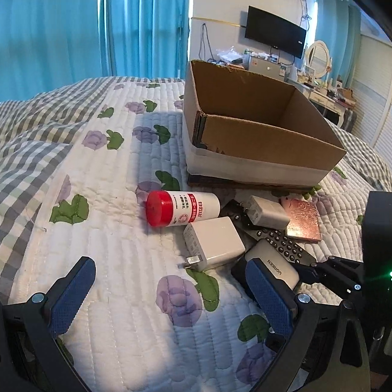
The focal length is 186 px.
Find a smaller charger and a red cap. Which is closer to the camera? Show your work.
Smaller charger: pixel (267, 211), depth ≈ 19.4 cm
Red cap: pixel (158, 209), depth ≈ 17.0 cm
Comparison: 17.0 < 19.4
Closer to the camera: red cap
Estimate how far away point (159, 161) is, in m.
0.243
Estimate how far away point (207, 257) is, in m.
0.166
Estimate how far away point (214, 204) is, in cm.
20.1
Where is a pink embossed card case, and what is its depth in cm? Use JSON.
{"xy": [302, 218], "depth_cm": 21.8}
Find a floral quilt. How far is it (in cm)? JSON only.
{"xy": [117, 211], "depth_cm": 17.2}
